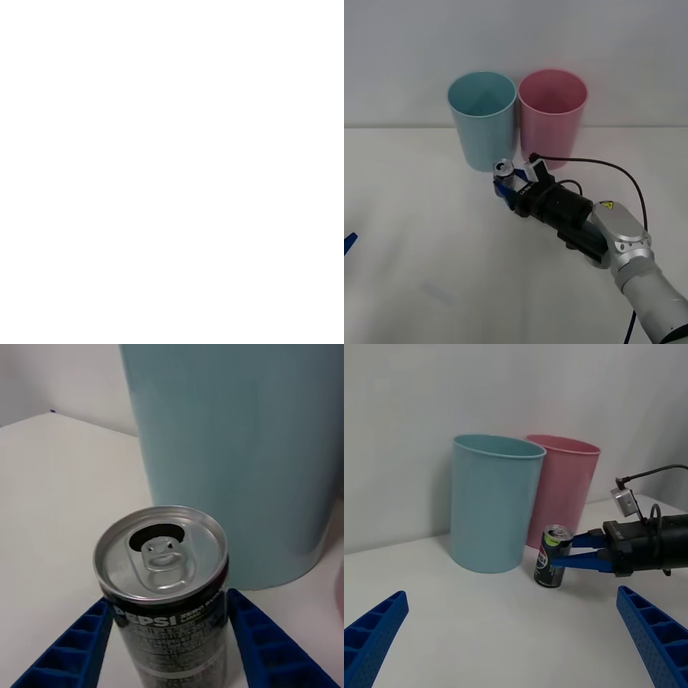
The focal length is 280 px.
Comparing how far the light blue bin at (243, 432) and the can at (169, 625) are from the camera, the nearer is the can.
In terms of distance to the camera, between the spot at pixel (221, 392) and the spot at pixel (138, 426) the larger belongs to the spot at pixel (138, 426).
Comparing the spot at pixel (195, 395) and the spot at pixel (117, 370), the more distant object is the spot at pixel (117, 370).
